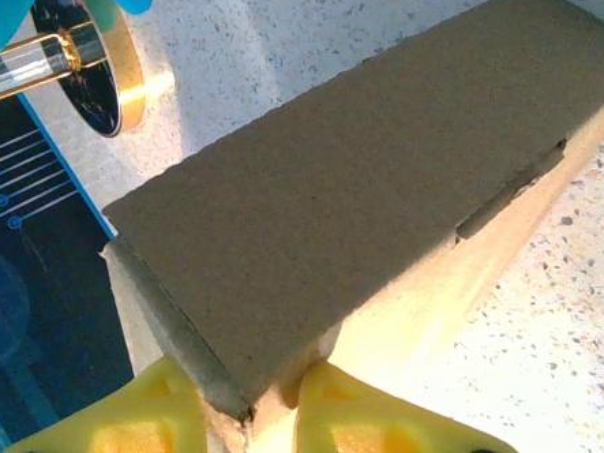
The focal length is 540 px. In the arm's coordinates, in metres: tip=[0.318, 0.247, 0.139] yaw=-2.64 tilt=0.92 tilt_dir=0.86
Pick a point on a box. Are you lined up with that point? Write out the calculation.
Box: pixel (338, 232)
Going straight down, the gripper lands at: (523, 184)
Offset right in the image ≈ -0.004 m
Offset up in the image ≈ 0.025 m, after correcting for the viewing angle (in raw pixels, the point is below the landing spot)
Image right, in the arm's axes = (cos(yaw), sin(yaw)) = (cos(-2.64), sin(-2.64)) = (-0.877, -0.481)
Image up, in the arm's axes = (-sin(yaw), cos(yaw)) = (0.481, -0.877)
Move = offset right * image right + offset up * image up = -0.004 * (-0.877, -0.481) + 0.025 * (0.481, -0.877) = (0.016, -0.020) m
Target = tip + move = (0.318, 0.247) + (0.016, -0.020) = (0.334, 0.227) m
Length of the move = sqrt(0.016^2 + (-0.020)^2) = 0.026 m
Lined up (within 0.02 m)? 0.026 >= 0.02, so no
